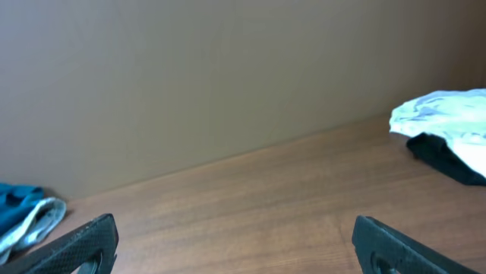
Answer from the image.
How far off is the dark garment at column 427, row 147 from the hand's fingertips in centimetres?

43.9 centimetres

